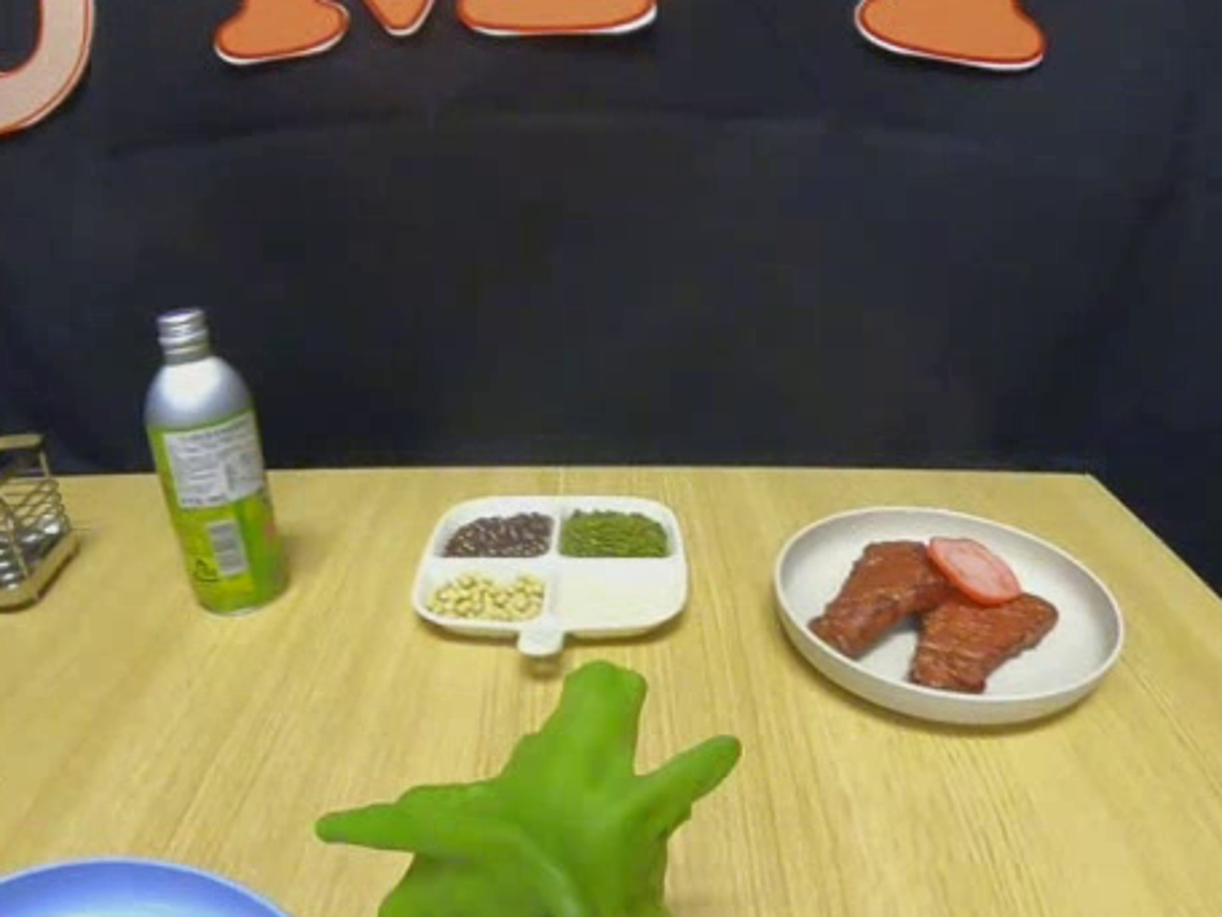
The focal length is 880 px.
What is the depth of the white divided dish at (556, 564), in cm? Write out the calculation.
True span ≈ 16.3 cm
Edge pixels: (413, 581), (689, 572)
Apparent span = √((689 - 413)² + (581 - 572)²) = 276 px
Depth = focal length · true span / apparent span = 880 · 16.3 / 276 = 52.0 cm
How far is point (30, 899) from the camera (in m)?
0.263
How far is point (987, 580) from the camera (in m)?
0.455
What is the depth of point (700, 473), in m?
0.670
